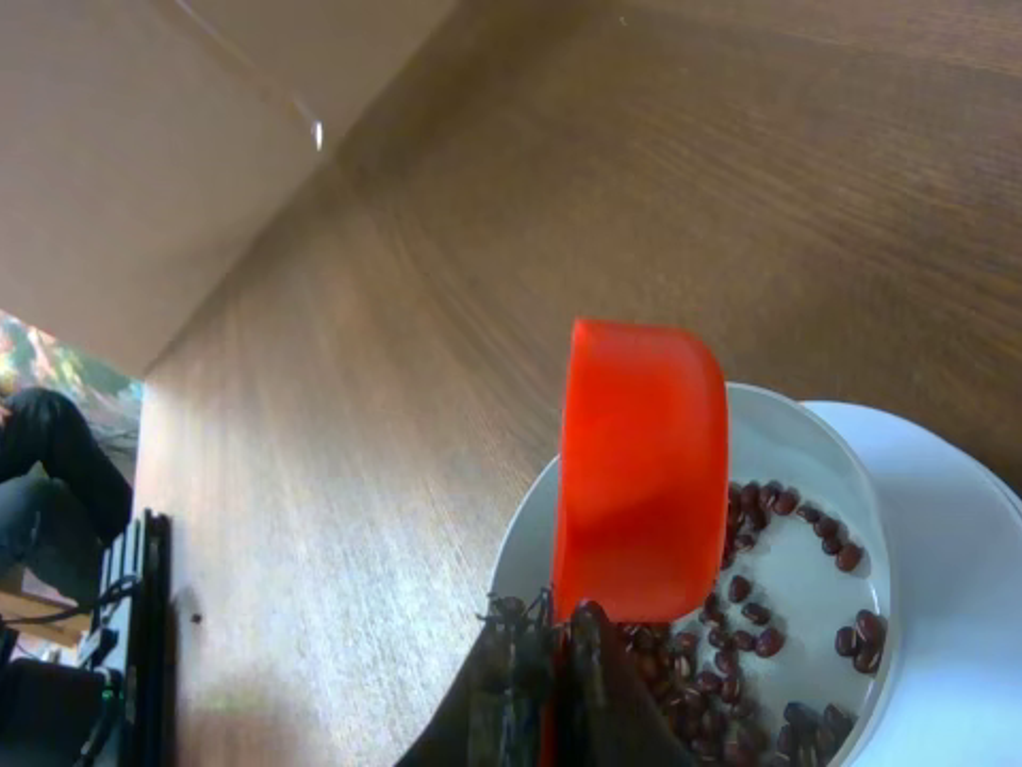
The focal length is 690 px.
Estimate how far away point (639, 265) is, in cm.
38.3
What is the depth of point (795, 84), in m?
0.378
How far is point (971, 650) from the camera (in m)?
0.170
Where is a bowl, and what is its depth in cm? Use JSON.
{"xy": [786, 448], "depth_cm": 20.1}
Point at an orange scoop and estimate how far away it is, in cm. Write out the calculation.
Location: (644, 418)
Edges: (634, 621), (653, 326)
Apparent size = √((653 − 634)² + (621 − 326)²) = 296 px
Physical size ≈ 5.0 cm
Depth = focal length × physical size / apparent size = 690 × 5.0 / 296 = 11.7 cm
